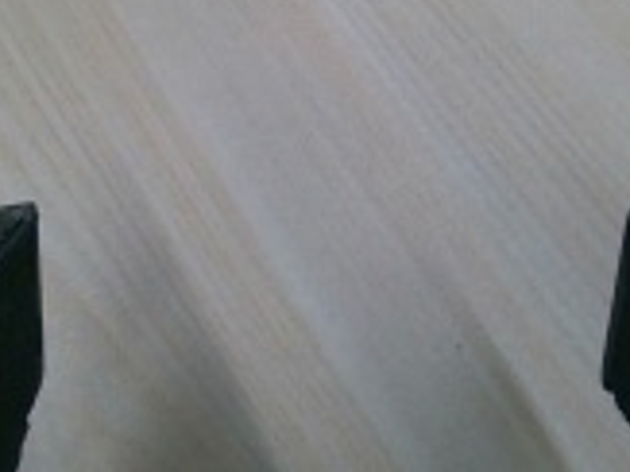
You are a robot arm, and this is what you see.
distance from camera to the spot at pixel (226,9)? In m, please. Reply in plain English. It's roughly 0.149 meters from the lens.
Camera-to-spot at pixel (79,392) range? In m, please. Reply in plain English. I'd estimate 0.122 meters.
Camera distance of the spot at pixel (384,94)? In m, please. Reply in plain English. That's 0.143 meters.
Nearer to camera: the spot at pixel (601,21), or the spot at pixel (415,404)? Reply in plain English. That's the spot at pixel (415,404).
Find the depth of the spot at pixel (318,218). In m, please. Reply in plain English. 0.134 meters.
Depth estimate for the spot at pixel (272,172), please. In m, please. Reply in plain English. About 0.137 meters from the camera.
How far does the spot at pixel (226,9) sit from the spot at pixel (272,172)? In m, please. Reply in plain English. approx 0.034 meters
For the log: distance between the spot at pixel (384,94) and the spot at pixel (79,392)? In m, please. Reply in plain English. Close to 0.069 meters.
